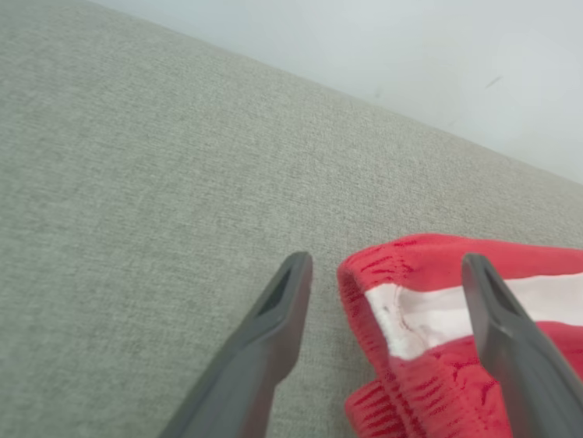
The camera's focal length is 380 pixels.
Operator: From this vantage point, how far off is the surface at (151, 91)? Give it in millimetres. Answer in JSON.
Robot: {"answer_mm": 215}
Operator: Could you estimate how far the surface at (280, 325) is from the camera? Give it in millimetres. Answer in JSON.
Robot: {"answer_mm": 82}
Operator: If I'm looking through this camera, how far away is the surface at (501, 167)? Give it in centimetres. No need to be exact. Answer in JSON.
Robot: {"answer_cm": 29}
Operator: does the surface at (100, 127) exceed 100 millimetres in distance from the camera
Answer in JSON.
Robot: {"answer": true}
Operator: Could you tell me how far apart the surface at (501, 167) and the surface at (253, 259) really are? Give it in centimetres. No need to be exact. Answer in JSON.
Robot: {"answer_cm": 23}
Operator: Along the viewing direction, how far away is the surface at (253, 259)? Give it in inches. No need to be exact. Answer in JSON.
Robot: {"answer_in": 6}
